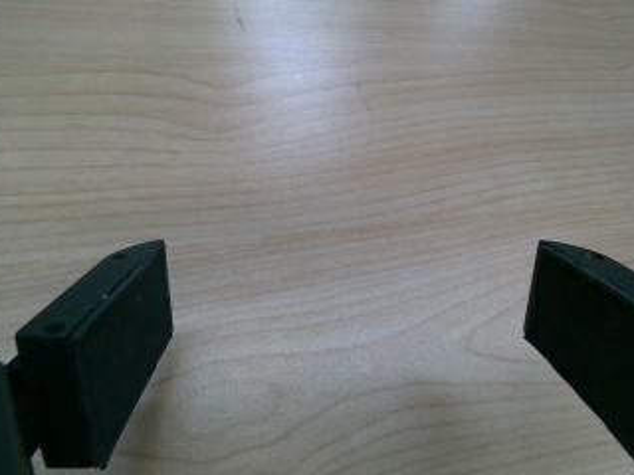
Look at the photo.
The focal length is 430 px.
Say the depth of the wooden table at (337, 149). Answer in centimeters.
About 16.0 cm.
Quick one: depth of the point at (557, 131) in centimeters?
I'd say 18.8 cm.
What's the distance to the point at (510, 38) from the camera position in centimeters?
23.0 cm, roughly.
